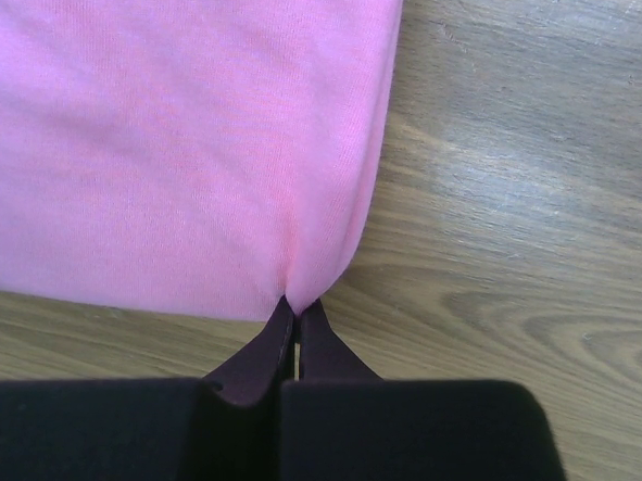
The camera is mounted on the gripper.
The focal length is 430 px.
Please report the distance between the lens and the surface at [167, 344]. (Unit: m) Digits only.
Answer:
0.174
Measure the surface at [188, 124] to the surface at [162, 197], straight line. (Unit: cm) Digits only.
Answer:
2.5
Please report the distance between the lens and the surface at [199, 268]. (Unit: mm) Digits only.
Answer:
142
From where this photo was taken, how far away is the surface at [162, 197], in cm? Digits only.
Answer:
12.9
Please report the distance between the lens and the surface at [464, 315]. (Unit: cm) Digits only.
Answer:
14.8
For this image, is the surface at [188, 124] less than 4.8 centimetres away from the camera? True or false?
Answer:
false
